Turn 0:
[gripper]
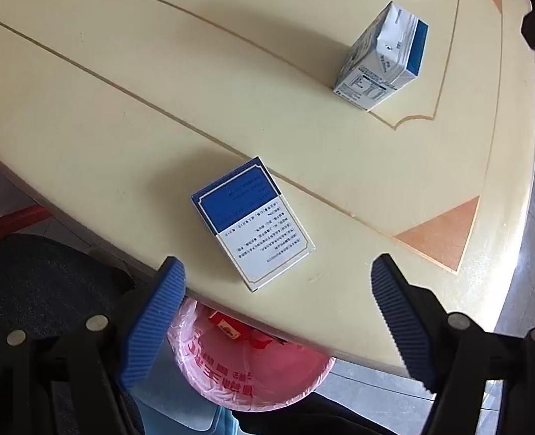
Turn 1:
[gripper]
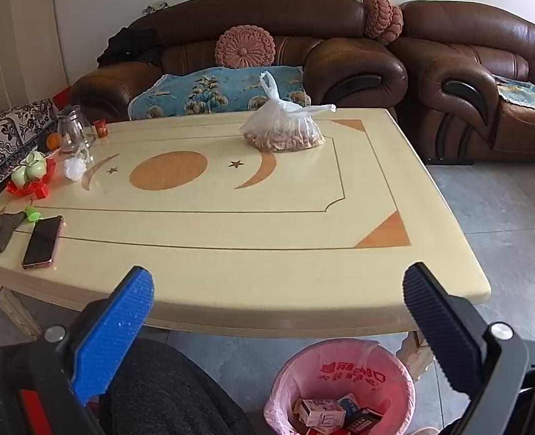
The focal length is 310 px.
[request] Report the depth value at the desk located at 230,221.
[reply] Roughly 23 in
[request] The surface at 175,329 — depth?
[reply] Roughly 19 in
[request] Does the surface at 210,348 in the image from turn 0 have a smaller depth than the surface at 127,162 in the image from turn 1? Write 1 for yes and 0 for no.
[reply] 1
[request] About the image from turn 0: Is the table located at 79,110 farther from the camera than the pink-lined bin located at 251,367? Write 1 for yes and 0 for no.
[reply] 0
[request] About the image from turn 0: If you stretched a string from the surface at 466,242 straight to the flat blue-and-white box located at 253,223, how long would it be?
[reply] Roughly 10 in
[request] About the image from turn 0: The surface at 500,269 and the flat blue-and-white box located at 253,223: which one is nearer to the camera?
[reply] The flat blue-and-white box located at 253,223
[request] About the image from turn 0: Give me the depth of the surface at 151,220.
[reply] Roughly 9 in
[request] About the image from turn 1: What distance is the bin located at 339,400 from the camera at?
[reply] Roughly 25 in
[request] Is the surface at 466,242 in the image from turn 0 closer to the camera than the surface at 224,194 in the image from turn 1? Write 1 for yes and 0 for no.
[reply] 1
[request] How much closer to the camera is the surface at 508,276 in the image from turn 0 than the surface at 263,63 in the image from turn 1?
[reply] 53 in
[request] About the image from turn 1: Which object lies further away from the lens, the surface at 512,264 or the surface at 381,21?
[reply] The surface at 381,21
